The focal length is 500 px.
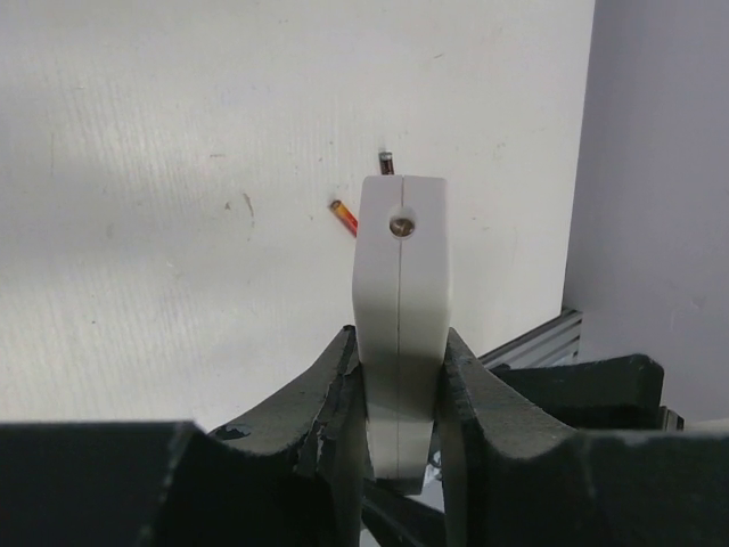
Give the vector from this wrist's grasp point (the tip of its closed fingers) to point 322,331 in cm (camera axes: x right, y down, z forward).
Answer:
(-4.8, 3.2, 29.9)

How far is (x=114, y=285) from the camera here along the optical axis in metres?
0.331

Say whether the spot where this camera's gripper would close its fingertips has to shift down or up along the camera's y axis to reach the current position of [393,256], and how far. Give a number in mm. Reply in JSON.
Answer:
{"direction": "up", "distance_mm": 23}

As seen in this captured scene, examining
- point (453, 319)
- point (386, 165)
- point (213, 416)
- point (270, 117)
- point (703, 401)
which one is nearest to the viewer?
point (270, 117)

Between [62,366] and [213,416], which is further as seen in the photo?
[213,416]

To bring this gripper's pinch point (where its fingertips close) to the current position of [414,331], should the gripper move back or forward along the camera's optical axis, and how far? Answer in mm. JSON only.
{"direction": "back", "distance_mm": 45}

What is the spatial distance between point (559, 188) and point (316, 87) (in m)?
0.396

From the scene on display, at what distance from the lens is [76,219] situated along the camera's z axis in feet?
1.015

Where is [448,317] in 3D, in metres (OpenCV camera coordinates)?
(0.017, 0.009, 0.101)

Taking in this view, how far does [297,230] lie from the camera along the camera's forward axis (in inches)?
15.99

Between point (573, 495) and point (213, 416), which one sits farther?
point (213, 416)

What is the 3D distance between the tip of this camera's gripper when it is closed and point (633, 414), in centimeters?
8.3

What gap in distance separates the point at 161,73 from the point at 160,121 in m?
0.029

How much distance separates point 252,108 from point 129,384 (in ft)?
0.688

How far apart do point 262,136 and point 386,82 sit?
127 millimetres

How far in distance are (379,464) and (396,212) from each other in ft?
0.276

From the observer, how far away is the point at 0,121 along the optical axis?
278 millimetres

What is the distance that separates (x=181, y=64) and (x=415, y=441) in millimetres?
290

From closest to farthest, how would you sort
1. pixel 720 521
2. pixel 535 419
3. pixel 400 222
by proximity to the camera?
1. pixel 720 521
2. pixel 535 419
3. pixel 400 222

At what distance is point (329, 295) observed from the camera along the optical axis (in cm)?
44.3

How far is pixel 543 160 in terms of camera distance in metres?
0.604

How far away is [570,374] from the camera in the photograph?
0.179 m

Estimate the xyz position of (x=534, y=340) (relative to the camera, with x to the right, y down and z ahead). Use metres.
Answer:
(0.245, 0.096, 0.691)

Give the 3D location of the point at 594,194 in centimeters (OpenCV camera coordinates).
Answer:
(33.7, -11.6, 69.8)

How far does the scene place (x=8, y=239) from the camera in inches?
11.49

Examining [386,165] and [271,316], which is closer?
[271,316]

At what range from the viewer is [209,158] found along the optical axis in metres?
0.349
